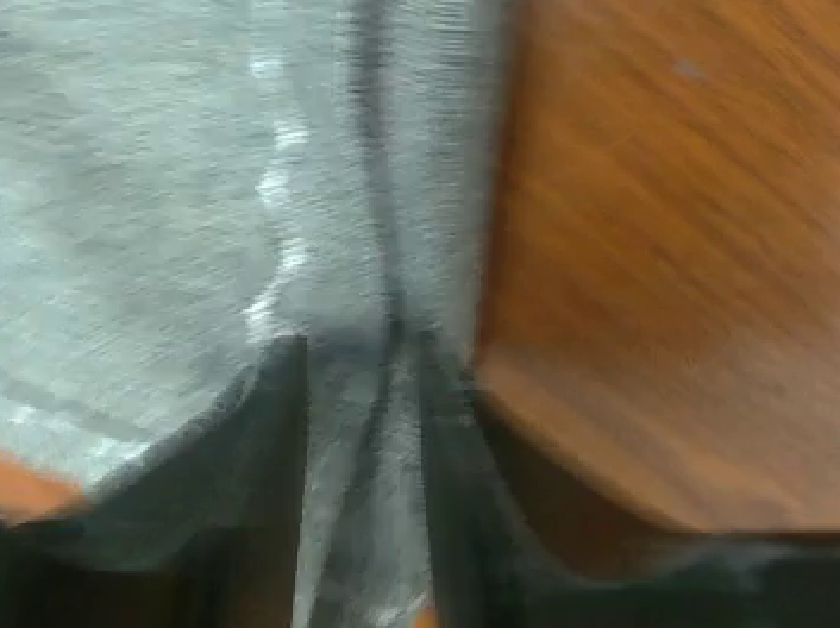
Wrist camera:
What's the straight-line gap from fingertip to the cloth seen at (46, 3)?
1) 1.8 cm 2) 0.9 cm 3) 3.8 cm 4) 8.0 cm
Answer: 4)
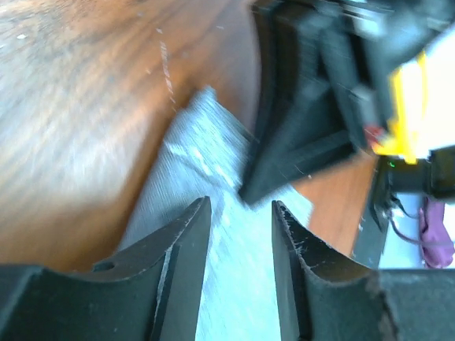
What's the straight-line gap from fingertip to the cloth seen at (201, 156)?
1) 4.5 cm 2) 2.6 cm
Answer: 1)
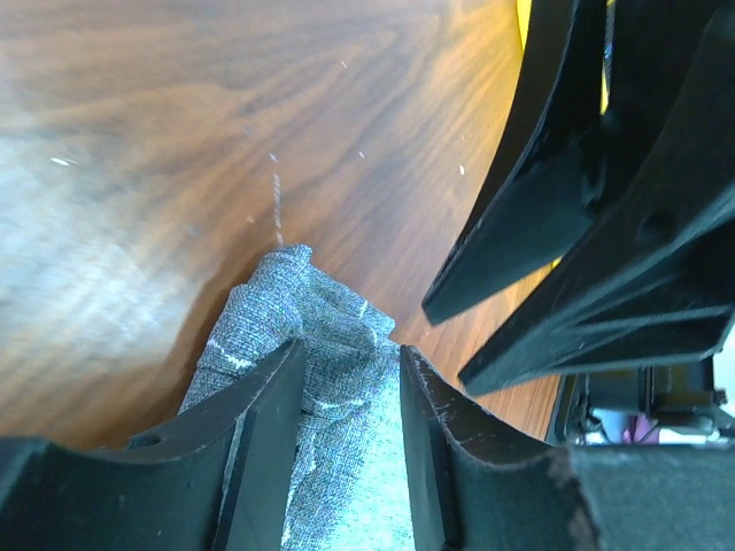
What's the straight-line gap from fingertip to the cloth seen at (348, 494)?
1) 5.5 cm 2) 10.4 cm
Answer: 1)
